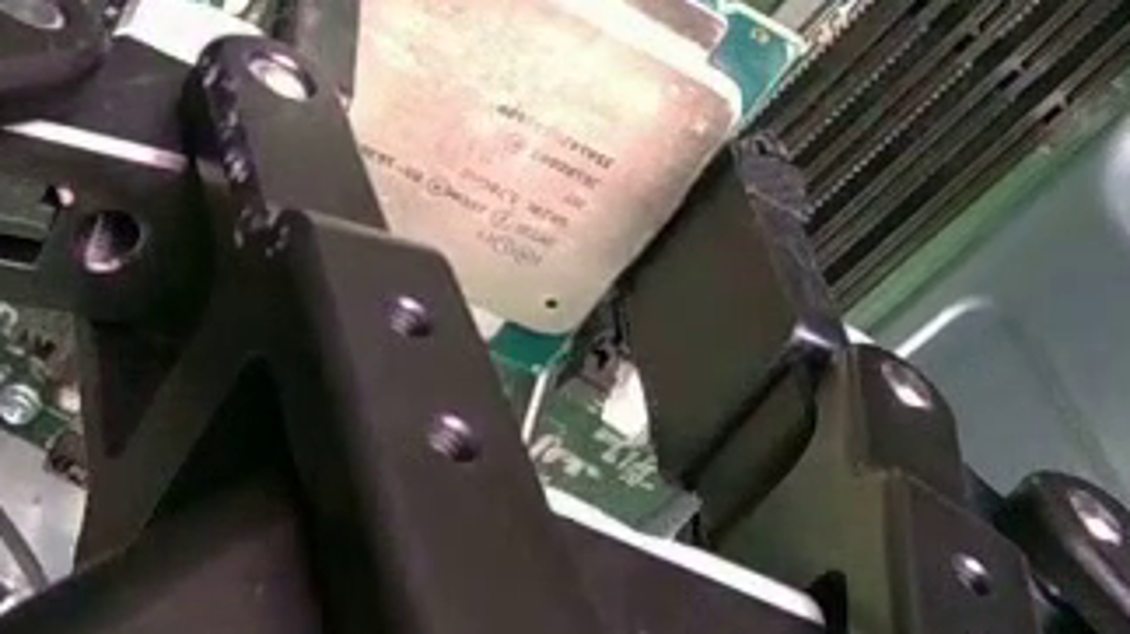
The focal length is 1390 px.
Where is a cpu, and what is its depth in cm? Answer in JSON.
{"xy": [540, 131], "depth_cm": 14.7}
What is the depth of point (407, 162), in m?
0.148
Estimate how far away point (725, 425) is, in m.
0.130
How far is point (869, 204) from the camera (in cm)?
22.6
